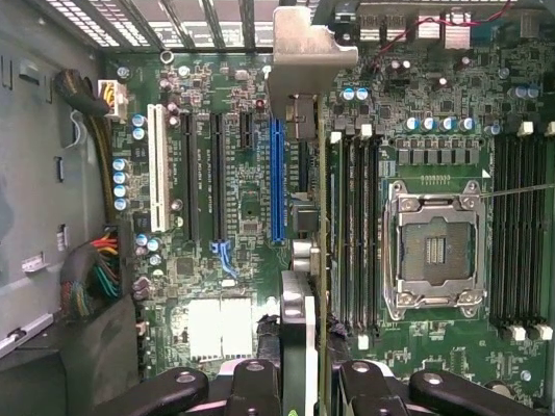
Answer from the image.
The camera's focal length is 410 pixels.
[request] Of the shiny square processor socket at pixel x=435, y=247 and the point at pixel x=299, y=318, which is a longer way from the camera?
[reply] shiny square processor socket
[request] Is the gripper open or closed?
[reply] The gripper is closed on a card.
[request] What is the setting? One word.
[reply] Computer
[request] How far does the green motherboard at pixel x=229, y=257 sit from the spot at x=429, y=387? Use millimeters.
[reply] 212
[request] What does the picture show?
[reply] A robot gripper holds an upright card with a metal bracket above a green circuit board inside a computer case.
